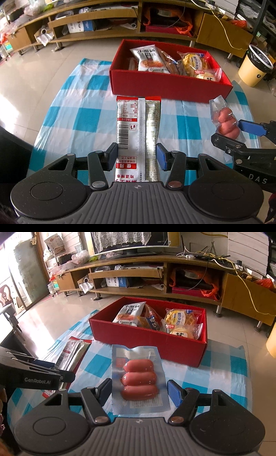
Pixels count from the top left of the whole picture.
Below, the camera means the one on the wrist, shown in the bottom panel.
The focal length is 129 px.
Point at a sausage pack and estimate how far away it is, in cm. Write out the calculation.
Location: (139, 380)
Edge pixels: (112, 379), (165, 379)
Span in the image = 165 − 112 = 53 px
True span ≈ 5.9 cm
Distance from the camera = focal length × true span ÷ span in the image = 129 × 5.9 ÷ 53 = 14.4 cm
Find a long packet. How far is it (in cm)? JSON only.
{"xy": [72, 351], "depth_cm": 20.6}
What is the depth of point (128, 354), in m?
0.155
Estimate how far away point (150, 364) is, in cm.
14.5
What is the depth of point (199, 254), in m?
0.603
